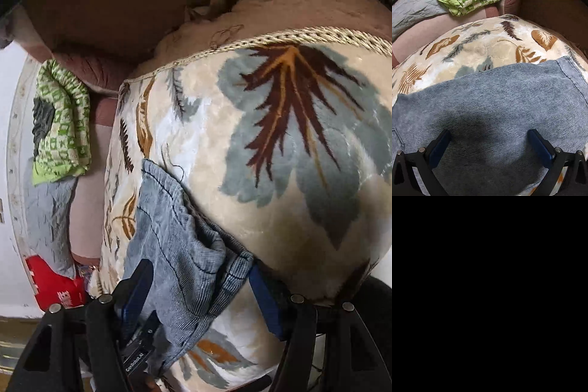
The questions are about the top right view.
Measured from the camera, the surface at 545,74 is 13.7 cm away.
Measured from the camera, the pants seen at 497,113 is 11.2 cm away.
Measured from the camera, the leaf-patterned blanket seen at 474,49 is 20.1 cm away.
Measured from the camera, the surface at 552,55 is 18.6 cm away.
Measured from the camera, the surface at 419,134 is 11.0 cm away.
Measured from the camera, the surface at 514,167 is 8.0 cm away.
